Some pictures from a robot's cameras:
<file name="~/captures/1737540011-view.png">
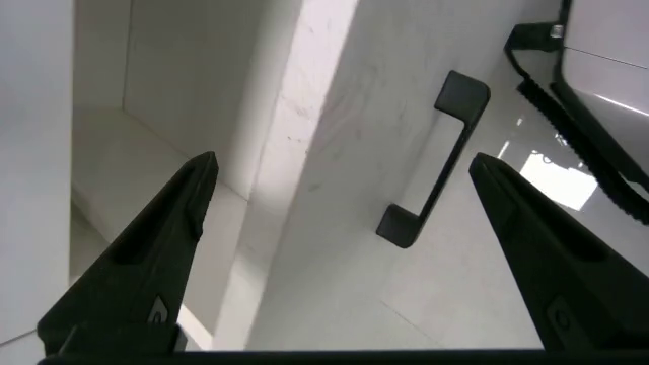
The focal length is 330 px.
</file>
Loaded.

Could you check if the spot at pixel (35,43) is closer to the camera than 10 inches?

Yes.

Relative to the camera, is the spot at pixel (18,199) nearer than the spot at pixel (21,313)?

Yes.

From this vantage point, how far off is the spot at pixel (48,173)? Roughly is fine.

Approx. 7 inches.

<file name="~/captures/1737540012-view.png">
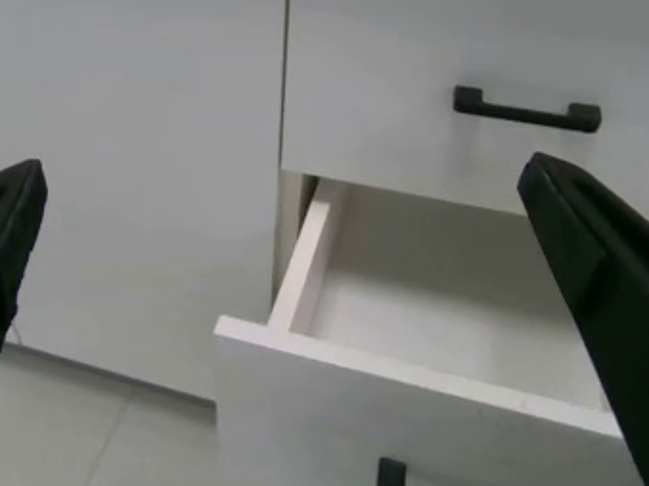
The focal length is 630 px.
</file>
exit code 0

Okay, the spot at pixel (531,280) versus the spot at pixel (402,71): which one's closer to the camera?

The spot at pixel (402,71).

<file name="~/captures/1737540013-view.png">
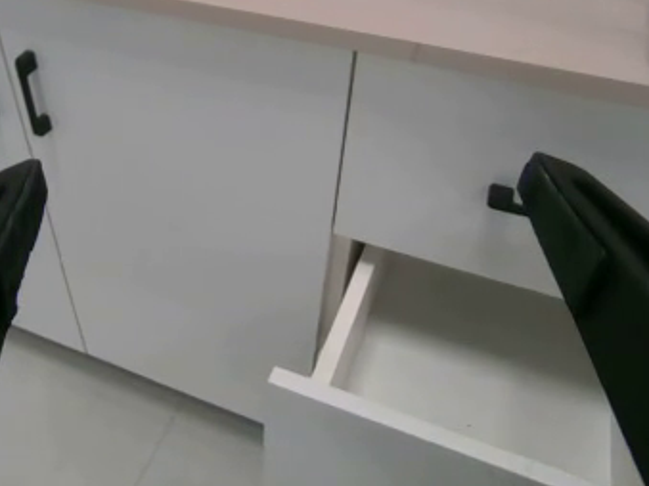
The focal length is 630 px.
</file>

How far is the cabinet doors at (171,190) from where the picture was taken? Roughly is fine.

Approx. 26 inches.

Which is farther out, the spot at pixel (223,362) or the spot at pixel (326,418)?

The spot at pixel (223,362).

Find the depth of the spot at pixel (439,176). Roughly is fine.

Approx. 22 inches.

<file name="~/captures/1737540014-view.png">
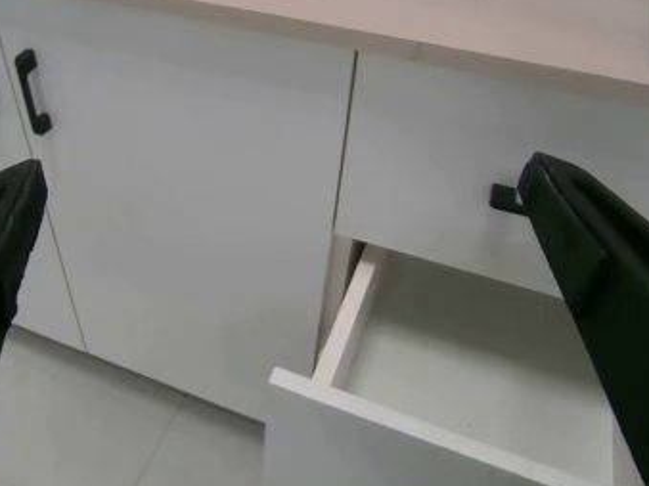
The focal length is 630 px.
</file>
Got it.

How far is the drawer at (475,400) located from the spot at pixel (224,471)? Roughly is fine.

Approx. 17 inches.

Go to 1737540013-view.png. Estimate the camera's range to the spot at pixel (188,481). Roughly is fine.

Approx. 37 inches.

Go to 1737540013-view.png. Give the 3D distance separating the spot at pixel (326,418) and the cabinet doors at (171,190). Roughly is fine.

Approx. 12 inches.

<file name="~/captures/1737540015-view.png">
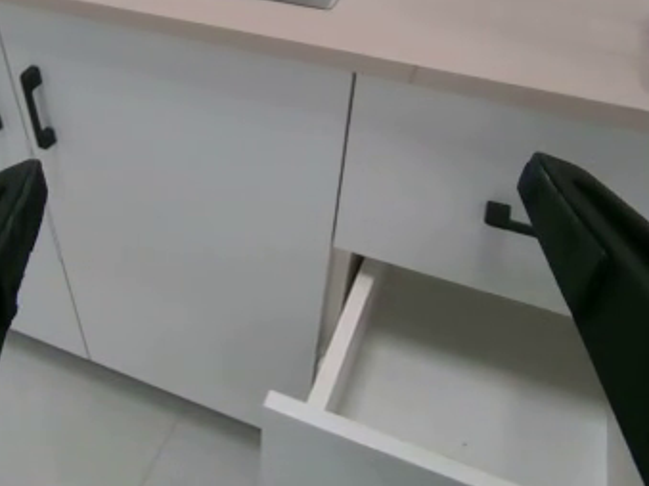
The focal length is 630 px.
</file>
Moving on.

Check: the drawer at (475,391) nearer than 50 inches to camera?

Yes.

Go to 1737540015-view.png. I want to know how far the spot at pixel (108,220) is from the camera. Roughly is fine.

Approx. 29 inches.

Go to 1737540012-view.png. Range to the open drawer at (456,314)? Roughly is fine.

Approx. 26 inches.

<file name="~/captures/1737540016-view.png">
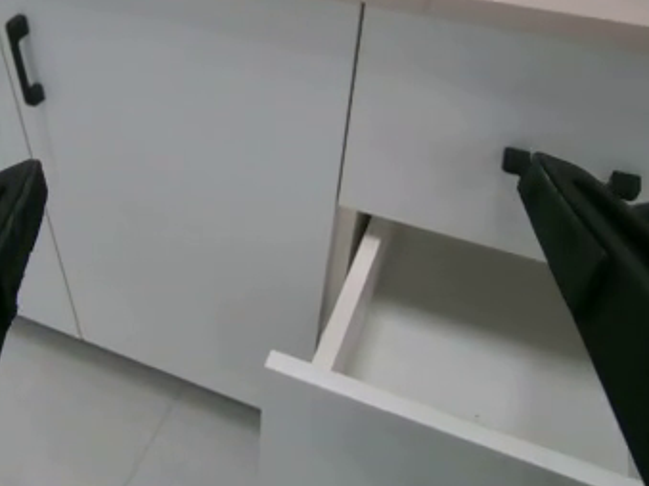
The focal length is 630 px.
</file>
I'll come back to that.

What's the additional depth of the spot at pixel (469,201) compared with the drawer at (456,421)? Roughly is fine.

Approx. 4 inches.

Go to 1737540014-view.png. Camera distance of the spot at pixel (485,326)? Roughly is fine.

Approx. 31 inches.

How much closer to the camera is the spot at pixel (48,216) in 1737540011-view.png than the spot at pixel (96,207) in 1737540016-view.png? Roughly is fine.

21 inches.

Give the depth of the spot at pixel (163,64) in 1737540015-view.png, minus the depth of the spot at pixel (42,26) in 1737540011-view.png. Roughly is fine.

16 inches.

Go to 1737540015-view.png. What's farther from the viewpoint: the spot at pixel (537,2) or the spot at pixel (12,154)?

The spot at pixel (12,154).

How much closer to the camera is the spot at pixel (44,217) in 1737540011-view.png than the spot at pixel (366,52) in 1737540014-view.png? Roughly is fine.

12 inches.

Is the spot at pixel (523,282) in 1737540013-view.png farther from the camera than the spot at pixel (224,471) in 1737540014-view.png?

No.

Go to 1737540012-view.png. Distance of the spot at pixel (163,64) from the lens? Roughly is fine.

Approx. 20 inches.

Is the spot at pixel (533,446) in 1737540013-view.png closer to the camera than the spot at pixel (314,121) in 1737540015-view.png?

No.

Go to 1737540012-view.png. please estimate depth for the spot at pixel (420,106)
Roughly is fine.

Approx. 19 inches.

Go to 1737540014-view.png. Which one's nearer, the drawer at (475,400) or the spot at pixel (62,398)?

The drawer at (475,400).

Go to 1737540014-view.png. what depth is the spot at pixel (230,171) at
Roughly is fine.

Approx. 24 inches.

